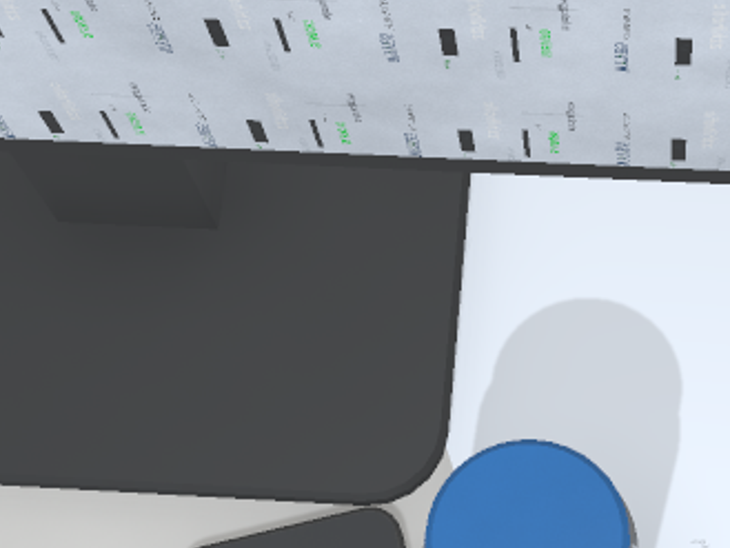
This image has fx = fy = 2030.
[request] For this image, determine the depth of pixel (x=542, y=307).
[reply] 0.676m
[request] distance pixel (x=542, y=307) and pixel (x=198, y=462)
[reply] 0.124m
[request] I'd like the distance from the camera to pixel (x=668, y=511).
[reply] 0.646m
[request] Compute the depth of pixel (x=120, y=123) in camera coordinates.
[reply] 0.591m
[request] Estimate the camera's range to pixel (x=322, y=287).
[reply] 0.678m
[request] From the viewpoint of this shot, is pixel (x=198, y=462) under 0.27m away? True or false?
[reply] False
